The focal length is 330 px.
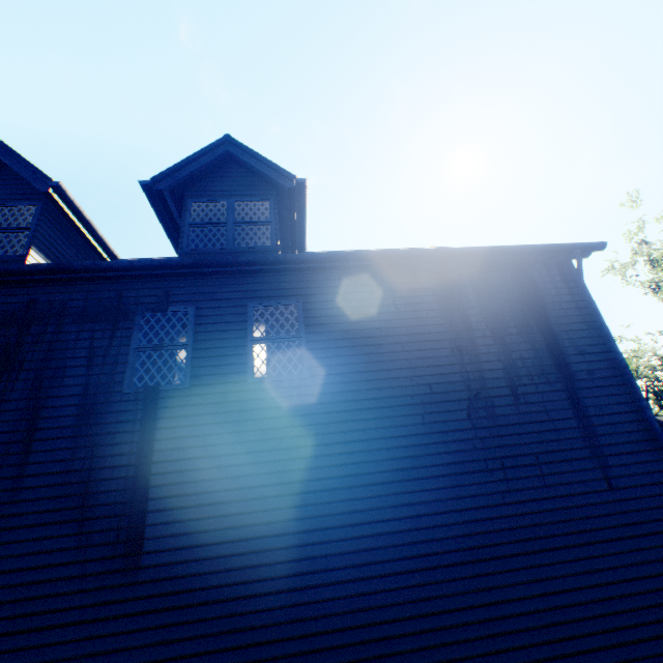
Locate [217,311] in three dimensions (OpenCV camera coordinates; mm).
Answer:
(-2158, -381, 6250)

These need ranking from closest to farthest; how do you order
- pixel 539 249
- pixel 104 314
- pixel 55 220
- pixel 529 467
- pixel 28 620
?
pixel 28 620 < pixel 529 467 < pixel 104 314 < pixel 539 249 < pixel 55 220

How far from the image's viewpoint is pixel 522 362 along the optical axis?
20.6 ft

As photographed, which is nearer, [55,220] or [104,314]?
[104,314]

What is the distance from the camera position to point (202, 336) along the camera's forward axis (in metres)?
6.01

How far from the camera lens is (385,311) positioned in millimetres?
6535

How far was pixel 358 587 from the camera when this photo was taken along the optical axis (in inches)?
180

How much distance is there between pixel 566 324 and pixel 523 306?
2.92 feet

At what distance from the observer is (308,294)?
6.56 metres

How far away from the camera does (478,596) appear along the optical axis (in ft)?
15.2

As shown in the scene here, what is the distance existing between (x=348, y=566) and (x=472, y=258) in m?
6.10

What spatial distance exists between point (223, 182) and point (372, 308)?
4.85m

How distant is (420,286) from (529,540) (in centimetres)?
463

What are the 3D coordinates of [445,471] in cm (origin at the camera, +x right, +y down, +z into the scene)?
(184, 225, 532)

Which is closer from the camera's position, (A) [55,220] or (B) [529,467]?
(B) [529,467]

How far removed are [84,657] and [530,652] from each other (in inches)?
224

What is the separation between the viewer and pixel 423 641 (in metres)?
4.37

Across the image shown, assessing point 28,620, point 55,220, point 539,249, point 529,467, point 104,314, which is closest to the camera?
point 28,620

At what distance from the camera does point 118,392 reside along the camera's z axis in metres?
5.47

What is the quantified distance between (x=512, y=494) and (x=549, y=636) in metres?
1.73

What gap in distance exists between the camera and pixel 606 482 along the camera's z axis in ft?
17.8

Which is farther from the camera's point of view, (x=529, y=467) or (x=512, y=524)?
(x=529, y=467)

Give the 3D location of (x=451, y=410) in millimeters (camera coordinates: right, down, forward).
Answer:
(2080, 1377, 5762)
